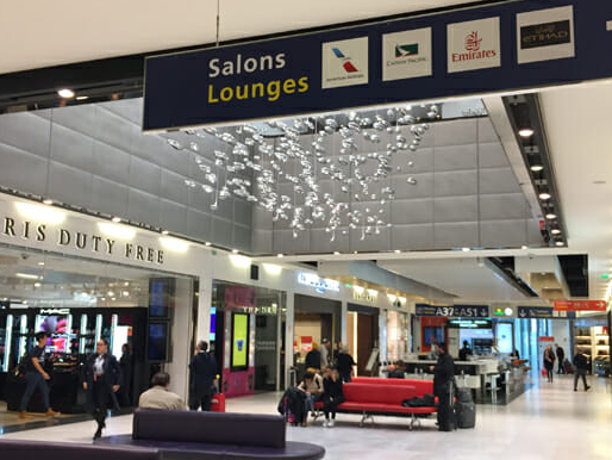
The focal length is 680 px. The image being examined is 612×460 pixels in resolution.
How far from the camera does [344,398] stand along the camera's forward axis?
1310 cm

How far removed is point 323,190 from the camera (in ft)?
54.2

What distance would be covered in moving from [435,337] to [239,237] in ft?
91.6

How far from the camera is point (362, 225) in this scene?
1603 cm

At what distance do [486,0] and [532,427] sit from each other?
1020 cm

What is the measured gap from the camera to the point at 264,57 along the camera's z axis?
418 cm

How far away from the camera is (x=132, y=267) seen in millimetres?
13972

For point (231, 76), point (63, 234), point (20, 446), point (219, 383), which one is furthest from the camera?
point (219, 383)

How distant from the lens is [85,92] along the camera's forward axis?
614cm

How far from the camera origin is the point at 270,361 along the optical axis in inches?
810

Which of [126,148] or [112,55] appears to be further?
[126,148]

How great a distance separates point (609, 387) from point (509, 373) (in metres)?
5.75

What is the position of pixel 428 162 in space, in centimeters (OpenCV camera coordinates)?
(286, -157, 1582)

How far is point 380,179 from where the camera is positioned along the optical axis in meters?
15.2

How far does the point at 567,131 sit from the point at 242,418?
468cm

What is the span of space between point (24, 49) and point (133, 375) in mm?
10084

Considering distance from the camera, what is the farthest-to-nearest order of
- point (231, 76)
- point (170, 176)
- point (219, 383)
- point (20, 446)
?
point (219, 383)
point (170, 176)
point (20, 446)
point (231, 76)

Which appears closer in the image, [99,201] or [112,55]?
[112,55]

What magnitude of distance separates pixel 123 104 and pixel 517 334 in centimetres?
4008

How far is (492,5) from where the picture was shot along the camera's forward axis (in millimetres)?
3663

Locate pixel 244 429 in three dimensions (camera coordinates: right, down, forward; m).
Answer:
(-0.65, 2.12, 7.14)

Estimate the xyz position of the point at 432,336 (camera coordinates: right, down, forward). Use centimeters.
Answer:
(799, 672, 4245)

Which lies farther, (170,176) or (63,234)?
(170,176)
